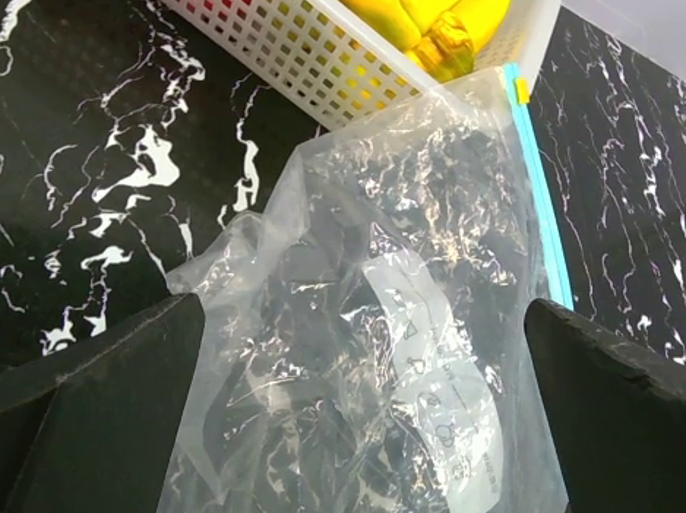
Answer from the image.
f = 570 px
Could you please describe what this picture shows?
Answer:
Two dark gripper fingers are positioned over a transparent plastic bag with a blue zip closure, next to a white perforated basket holding a shiny yellow item.
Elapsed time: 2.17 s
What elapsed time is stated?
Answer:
The stated elapsed time is 2.17 s.
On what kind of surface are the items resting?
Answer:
A black surface with white marbling
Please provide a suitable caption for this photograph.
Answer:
A clear zip bag lies beside a white basket on a dark marbled surface.
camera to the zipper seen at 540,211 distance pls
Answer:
304 mm
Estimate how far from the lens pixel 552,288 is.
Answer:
298 mm
